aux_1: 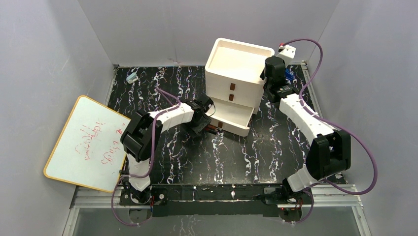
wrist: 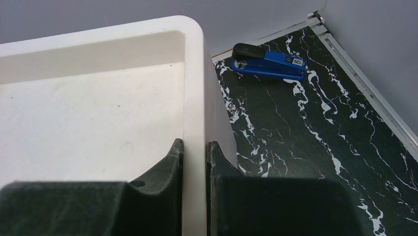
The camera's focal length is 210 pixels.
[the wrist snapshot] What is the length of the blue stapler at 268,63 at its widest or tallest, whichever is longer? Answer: 147 mm
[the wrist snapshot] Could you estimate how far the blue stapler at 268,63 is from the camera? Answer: 431 mm
